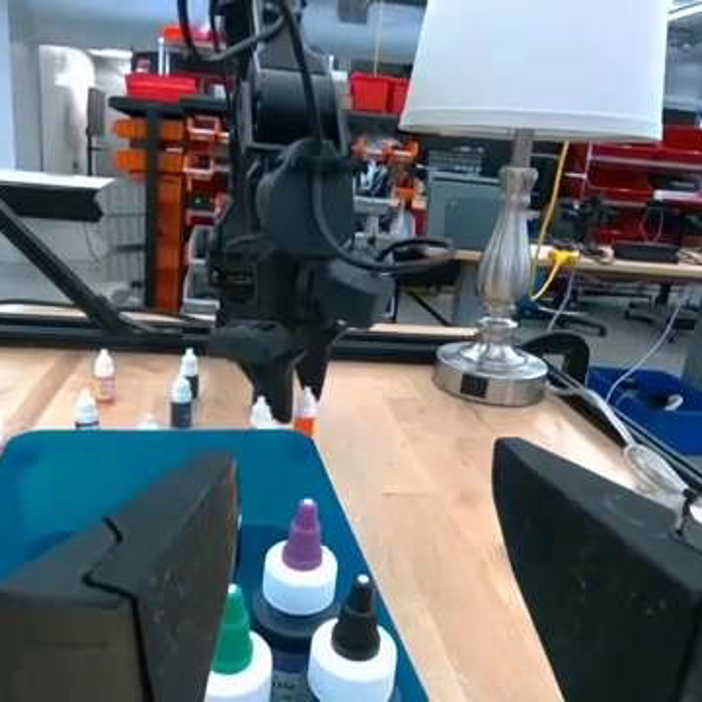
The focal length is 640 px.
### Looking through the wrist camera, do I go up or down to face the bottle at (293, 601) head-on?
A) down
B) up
A

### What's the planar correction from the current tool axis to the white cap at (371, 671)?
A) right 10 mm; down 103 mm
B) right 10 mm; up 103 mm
A

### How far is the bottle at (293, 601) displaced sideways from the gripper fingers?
left 15 mm

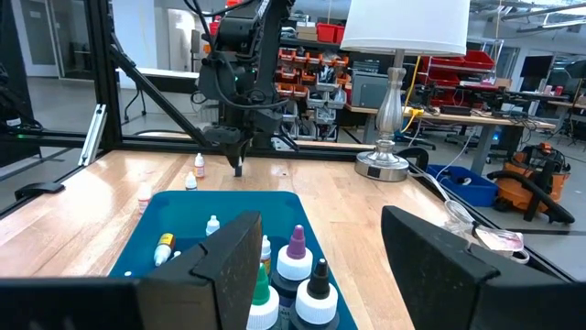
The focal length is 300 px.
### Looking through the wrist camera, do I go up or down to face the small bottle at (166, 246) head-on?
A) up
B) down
B

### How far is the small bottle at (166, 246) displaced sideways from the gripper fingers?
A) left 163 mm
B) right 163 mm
A

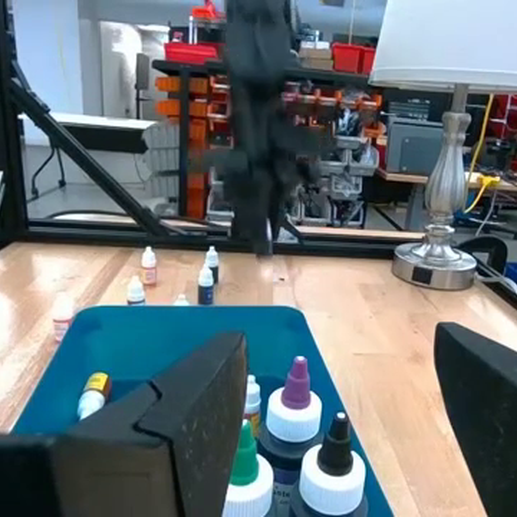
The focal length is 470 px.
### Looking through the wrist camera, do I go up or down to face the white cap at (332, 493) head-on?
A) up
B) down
B

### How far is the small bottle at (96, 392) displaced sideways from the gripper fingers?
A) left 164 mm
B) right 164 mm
A

